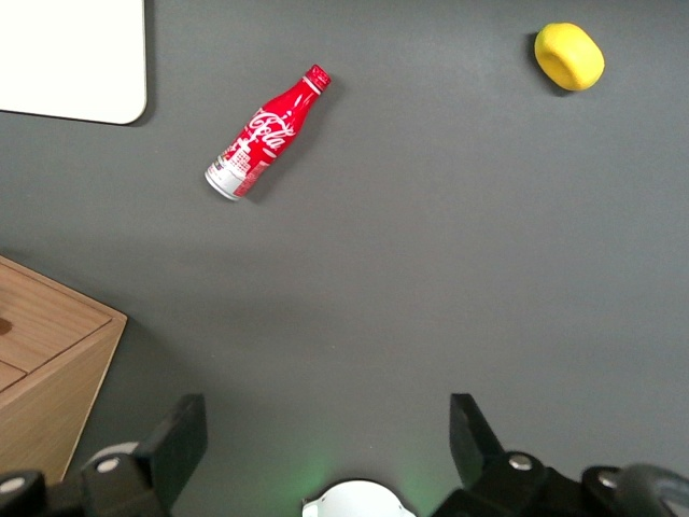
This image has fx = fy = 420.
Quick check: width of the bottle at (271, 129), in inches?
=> Roughly 2.0 inches.
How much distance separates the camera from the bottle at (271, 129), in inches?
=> I'd say 18.1 inches.
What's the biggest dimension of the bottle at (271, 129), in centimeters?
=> It measures roughly 18.2 centimeters.
